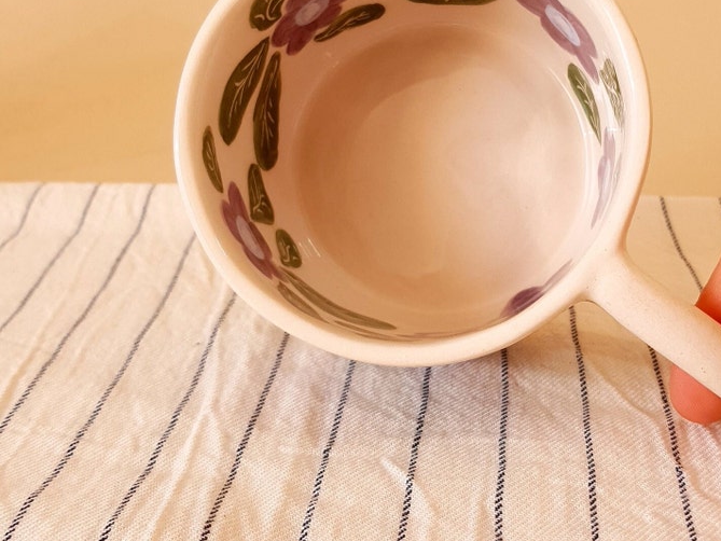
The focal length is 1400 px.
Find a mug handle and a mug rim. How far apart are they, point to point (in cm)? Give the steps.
Mug handle: at (685, 336), depth ≈ 25.1 cm
Mug rim: at (565, 285), depth ≈ 25.5 cm
Gap in the image plane ≈ 2.3 cm
Depth gap = 25.5 - 25.1 = 0.4 cm
Straight-line distance = √(gap in the image plane² + depth gap²) = √(2.3² + 0.4²) = 2.3 cm
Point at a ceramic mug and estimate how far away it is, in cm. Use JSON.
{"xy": [429, 144], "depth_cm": 32.1}
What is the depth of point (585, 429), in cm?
27.3
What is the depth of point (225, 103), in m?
0.288
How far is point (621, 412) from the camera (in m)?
0.276
